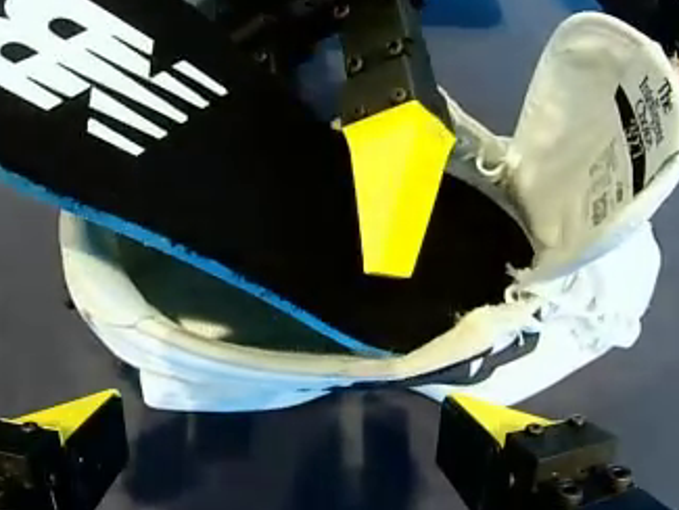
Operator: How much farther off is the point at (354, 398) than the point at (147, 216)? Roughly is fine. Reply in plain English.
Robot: 137 millimeters farther.
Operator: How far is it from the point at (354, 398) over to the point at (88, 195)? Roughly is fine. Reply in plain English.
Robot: approx 171 millimeters
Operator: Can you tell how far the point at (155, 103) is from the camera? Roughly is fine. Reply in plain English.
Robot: Around 74 millimeters.
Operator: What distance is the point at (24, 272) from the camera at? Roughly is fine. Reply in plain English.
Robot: Looks like 200 millimeters.
